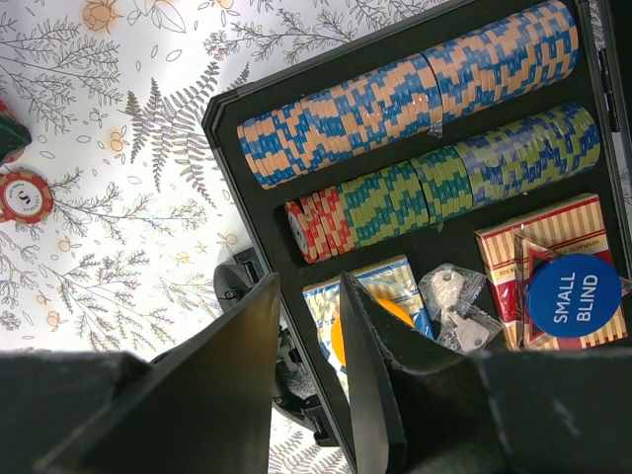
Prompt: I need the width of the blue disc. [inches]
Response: Roughly 1.9 in

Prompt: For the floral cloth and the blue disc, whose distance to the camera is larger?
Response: The floral cloth

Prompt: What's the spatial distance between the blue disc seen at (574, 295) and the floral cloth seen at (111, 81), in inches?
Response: Roughly 12.6 in

